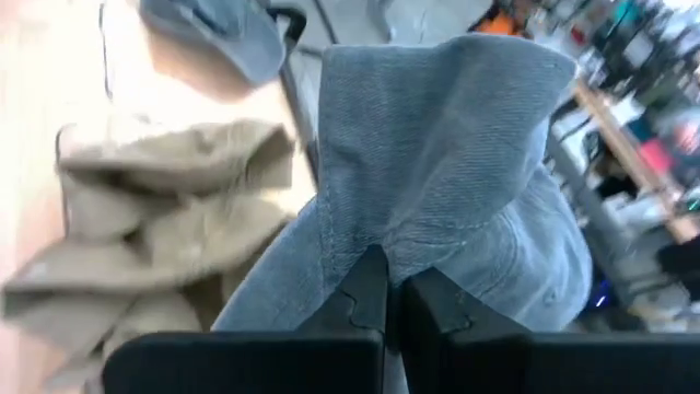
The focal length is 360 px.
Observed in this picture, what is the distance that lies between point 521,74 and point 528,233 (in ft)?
0.188

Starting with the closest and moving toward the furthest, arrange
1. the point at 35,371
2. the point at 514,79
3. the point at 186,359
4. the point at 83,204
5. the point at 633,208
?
the point at 186,359, the point at 514,79, the point at 83,204, the point at 35,371, the point at 633,208

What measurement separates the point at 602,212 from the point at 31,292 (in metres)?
2.551

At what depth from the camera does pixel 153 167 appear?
9.16 inches

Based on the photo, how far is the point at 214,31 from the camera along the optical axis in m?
0.548

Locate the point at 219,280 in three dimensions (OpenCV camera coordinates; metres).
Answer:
(-0.094, 0.058, 0.249)

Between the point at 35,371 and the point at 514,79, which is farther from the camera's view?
the point at 35,371

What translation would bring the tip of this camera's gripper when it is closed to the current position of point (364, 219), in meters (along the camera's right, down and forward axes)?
(-0.006, -0.012, 0.000)

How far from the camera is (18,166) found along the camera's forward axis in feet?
1.164

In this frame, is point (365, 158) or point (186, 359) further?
point (365, 158)

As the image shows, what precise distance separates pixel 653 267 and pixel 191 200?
2.678 meters

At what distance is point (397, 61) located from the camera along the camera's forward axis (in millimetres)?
112

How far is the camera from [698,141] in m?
1.968

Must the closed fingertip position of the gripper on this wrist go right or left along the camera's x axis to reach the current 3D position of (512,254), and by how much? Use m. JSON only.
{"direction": "right", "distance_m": 0.040}

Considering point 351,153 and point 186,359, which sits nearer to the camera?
point 186,359

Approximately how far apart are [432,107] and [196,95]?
0.501 m

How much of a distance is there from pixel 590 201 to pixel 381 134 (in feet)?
8.263

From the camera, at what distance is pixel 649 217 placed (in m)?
2.038

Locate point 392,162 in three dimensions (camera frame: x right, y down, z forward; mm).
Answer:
(13, -11, 111)

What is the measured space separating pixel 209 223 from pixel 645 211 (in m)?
2.564

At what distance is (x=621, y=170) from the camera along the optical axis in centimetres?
214.8

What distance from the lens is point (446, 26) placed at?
12.309 feet

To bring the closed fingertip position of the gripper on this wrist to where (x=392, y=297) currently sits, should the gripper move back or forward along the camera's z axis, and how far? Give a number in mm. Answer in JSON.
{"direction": "back", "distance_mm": 20}

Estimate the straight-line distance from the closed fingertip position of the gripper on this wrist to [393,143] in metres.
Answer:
0.036

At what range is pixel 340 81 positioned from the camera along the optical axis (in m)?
0.112

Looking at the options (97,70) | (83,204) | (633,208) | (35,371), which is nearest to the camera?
(83,204)

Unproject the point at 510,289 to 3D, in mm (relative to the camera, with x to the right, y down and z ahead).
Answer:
(51, 29, 113)
